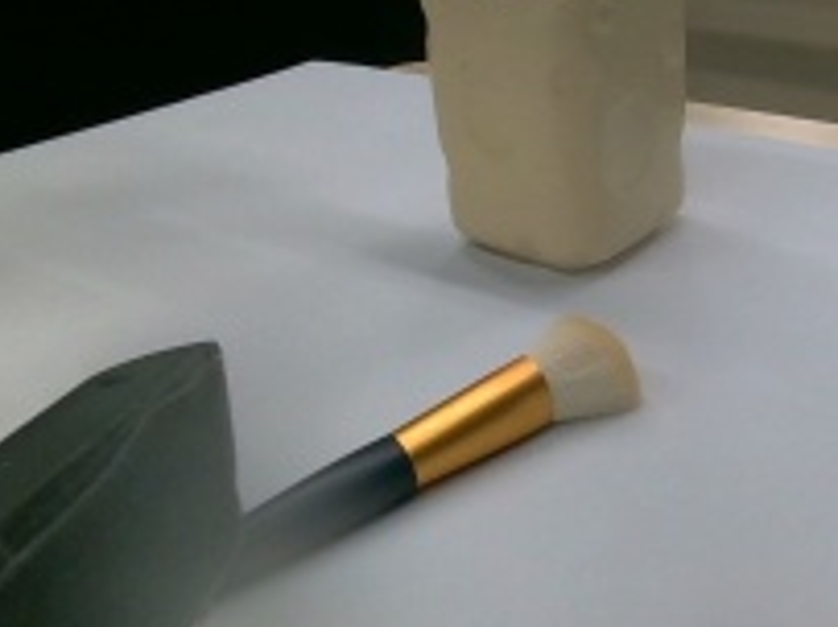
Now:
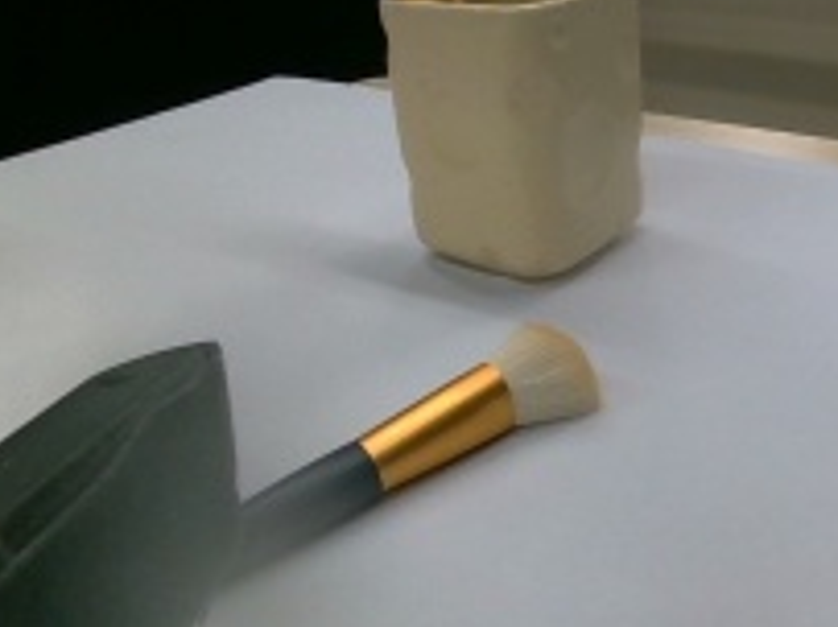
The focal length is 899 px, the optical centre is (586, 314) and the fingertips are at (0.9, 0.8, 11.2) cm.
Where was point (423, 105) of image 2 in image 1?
[462, 90]
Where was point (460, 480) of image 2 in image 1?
[495, 476]
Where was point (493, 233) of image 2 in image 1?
[531, 222]
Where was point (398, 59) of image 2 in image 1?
[437, 44]
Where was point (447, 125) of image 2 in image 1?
[487, 112]
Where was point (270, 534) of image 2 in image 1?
[294, 532]
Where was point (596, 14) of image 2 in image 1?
out of view
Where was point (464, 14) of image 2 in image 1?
out of view
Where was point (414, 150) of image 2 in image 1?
[453, 137]
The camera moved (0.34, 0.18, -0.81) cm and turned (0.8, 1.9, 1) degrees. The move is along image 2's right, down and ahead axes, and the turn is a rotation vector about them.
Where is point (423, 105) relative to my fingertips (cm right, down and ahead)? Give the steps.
Match in image 1: (462, 90)
Lens distortion: small
With the camera's turn undone = (462, 90) rotated by (-0.8, -1.9, -1) degrees = (428, 105)
Disparity in x = 428 - 423 = 5 px, too small to triangulate
Estimated depth ≈ 34.2 cm
Right of the camera = (x - centre x) · depth / focal length = (423 - 586) · 34.2 / 899 = -6.2 cm
Down from the camera = (y - centre y) · depth / focal length = (105 - 314) · 34.2 / 899 = -8.0 cm
Offset = (right, down, depth) - fingertips = (-6.2, -8.0, 34.2) - (0.9, 0.8, 11.2) = (-7.1, -8.8, 23.0) cm
Between the fingers? no
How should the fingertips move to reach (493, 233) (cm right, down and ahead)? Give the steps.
Match in image 1: (531, 222)
Lens distortion: small
With the camera's turn undone = (531, 222) rotated by (-0.8, -1.9, -1) degrees = (500, 236)
Disparity in x = 500 - 493 = 7 px, too small to triangulate
Estimated depth ≈ 35.2 cm
Right of the camera = (x - centre x) · depth / focal length = (493 - 586) · 35.2 / 899 = -3.6 cm
Down from the camera = (y - centre y) · depth / focal length = (233 - 314) · 35.2 / 899 = -3.2 cm
Offset = (right, down, depth) - fingertips = (-3.6, -3.2, 35.2) - (0.9, 0.8, 11.2) = (-4.5, -4.0, 24.0) cm
Between the fingers? no
